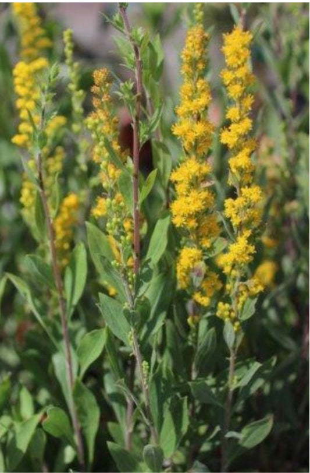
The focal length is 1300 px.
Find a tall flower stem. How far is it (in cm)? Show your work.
Pixel: (63, 311)
Opposite edges: (43, 108), (84, 469)
Apparent size = √((84 - 43)² + (469 - 108)²) = 363 px
Real size ≈ 22.7 cm
Distance = focal length · real size / apparent size = 1300 · 22.7 / 363 = 81.3 cm
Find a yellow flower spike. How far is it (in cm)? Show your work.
Pixel: (239, 177)
Opposite edges: (239, 26), (239, 329)
Apparent size = 329 - 26 = 303 px
Real size ≈ 17.1 cm
Distance = focal length · real size / apparent size = 1300 · 17.1 / 303 = 73.4 cm
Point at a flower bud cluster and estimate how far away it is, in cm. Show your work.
Pixel: (110, 176)
Opposite edges: (96, 70), (129, 288)
Apparent size = √((129 - 96)² + (288 - 70)²) = 220 px
Real size ≈ 12.4 cm
Distance = focal length · real size / apparent size = 1300 · 12.4 / 220 = 73.3 cm
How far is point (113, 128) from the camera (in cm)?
74.2
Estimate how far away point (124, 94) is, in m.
0.707
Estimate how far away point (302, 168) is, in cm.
93.7
